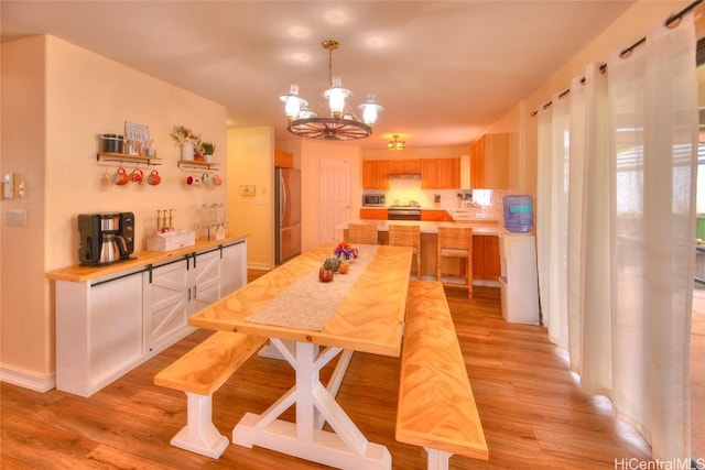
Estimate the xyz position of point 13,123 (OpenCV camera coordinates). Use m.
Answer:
(-2.40, -0.79, 2.20)

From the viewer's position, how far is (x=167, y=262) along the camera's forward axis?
8.96 ft

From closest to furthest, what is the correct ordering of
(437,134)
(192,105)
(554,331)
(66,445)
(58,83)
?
(66,445)
(58,83)
(554,331)
(192,105)
(437,134)

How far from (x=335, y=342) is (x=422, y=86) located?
2802 mm

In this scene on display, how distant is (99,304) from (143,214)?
1.01m

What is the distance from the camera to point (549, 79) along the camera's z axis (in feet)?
9.92

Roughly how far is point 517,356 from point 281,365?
1967mm

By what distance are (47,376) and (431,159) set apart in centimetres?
679

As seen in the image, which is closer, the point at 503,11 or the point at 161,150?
the point at 503,11

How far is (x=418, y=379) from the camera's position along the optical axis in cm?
151

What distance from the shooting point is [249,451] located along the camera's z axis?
167cm

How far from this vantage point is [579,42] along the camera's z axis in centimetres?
230

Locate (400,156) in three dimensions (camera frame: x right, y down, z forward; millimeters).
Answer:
(1136, -1855, 7355)

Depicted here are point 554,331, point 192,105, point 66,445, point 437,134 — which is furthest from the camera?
point 437,134

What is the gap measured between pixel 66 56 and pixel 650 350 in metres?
4.06

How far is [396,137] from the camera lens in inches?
226

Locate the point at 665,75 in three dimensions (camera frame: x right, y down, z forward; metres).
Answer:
(1.46, -0.74, 1.45)

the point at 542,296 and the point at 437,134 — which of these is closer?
the point at 542,296

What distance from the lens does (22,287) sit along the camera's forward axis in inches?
87.5

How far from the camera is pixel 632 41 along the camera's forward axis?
71.9 inches

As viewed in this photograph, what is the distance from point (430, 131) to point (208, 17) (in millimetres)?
4108

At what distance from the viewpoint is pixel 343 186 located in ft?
22.6
